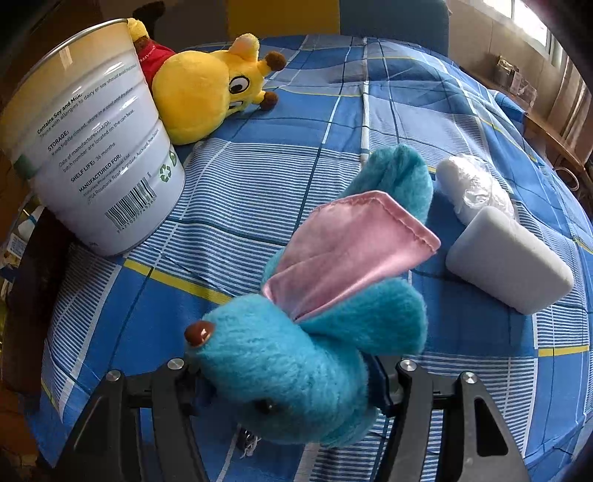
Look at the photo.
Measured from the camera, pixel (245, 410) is 73 mm away.
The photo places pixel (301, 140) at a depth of 200 mm.
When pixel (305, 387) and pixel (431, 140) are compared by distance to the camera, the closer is pixel (305, 387).
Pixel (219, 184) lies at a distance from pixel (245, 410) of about 165 mm.
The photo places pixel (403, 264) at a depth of 78 mm.
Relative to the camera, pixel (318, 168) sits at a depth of 179 mm.
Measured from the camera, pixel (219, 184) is 176 mm away.
